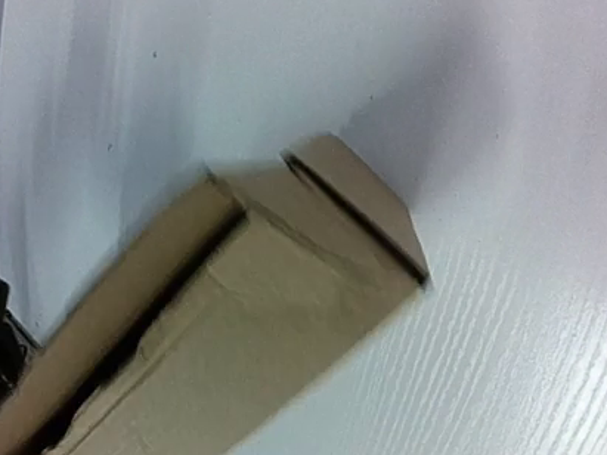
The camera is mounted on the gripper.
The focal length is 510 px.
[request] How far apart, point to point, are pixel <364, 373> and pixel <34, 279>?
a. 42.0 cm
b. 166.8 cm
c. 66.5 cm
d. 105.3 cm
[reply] a
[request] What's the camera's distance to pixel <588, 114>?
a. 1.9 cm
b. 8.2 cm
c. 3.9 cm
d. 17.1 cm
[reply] d
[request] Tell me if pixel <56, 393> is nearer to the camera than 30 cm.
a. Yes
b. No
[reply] a
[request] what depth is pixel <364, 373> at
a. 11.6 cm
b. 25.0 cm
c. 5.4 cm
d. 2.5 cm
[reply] b
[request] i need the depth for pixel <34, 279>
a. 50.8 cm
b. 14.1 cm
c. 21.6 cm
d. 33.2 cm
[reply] a
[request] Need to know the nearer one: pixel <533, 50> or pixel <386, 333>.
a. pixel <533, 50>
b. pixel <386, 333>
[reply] a
